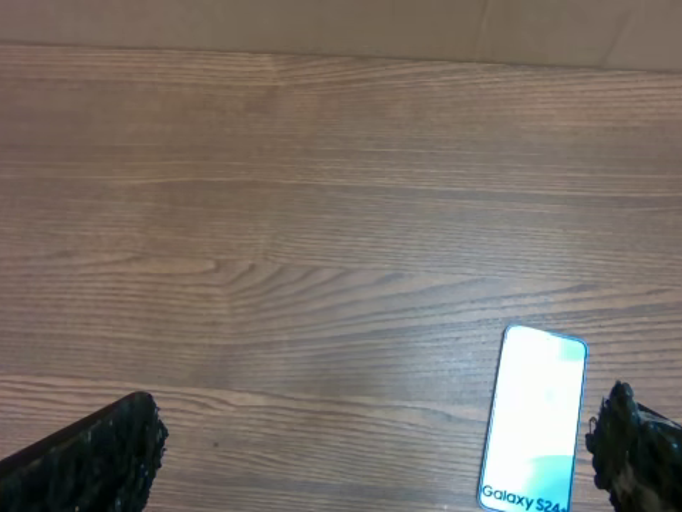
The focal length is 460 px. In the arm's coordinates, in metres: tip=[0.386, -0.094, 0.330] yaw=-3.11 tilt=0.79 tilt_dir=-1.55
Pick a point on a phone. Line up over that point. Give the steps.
Phone: at (532, 438)
Going straight down, the gripper lands at: (379, 416)
Error right in the image ≈ 0.133 m
Error up in the image ≈ -0.017 m
Image right, in the arm's axes = (cos(yaw), sin(yaw)) = (cos(-3.11), sin(-3.11)) = (-1.000, -0.032)
Image up, in the arm's axes = (-sin(yaw), cos(yaw)) = (0.032, -1.000)
Move = error right × image right + error up × image up = 0.133 × (-1.000, -0.032) + (-0.017) × (0.032, -1.000) = (-0.134, 0.013) m
Goal = tip + move = (0.386, -0.094) + (-0.134, 0.013) = (0.252, -0.081) m
Distance to move = √((-0.134)² + 0.013²) = 0.135 m
Lined up before moving (within 0.02 m)? 0.135 ≥ 0.02, so no
